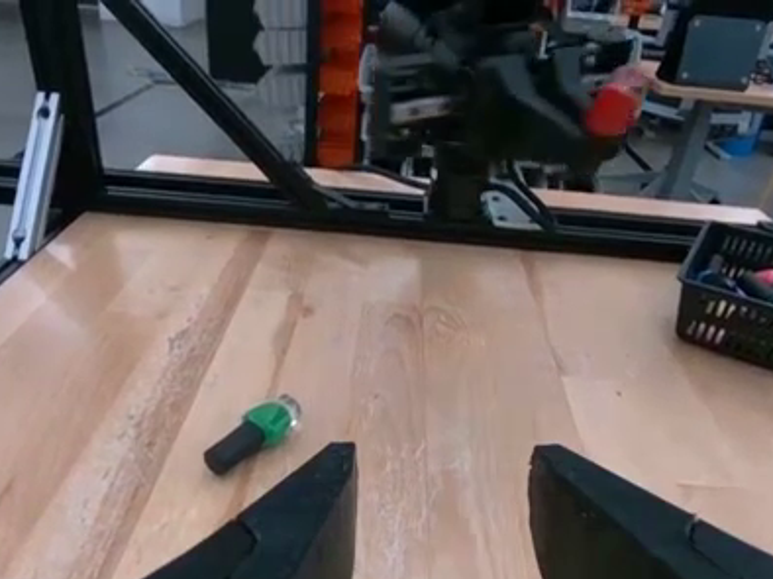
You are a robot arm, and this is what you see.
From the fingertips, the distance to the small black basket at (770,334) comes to 16.7 inches.
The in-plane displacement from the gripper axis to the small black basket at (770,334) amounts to 10.3 inches to the right and 3.3 inches down.
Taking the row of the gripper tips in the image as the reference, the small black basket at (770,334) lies above it.
